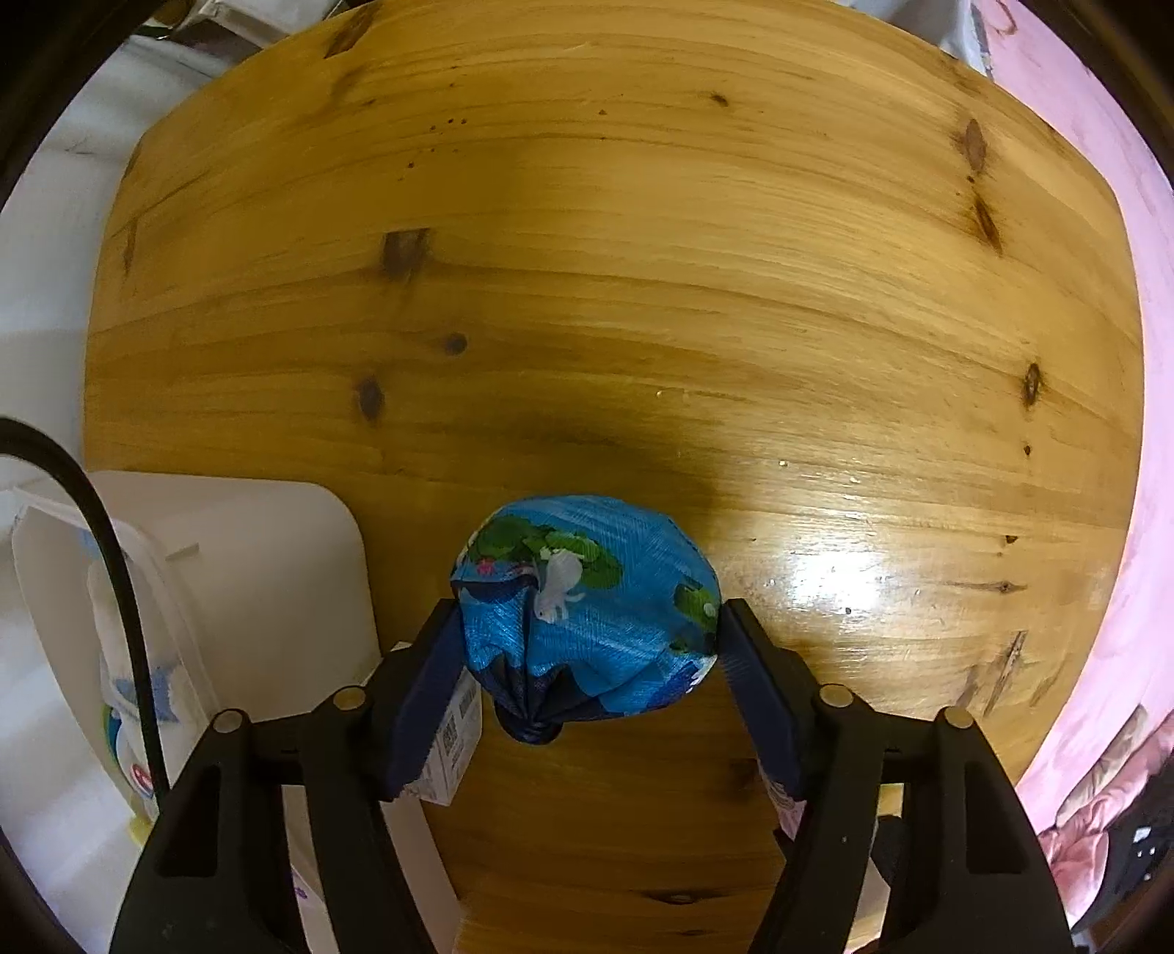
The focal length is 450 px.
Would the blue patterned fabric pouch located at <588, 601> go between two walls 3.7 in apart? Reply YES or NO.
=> YES
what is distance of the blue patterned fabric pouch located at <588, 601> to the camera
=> 9.7 cm
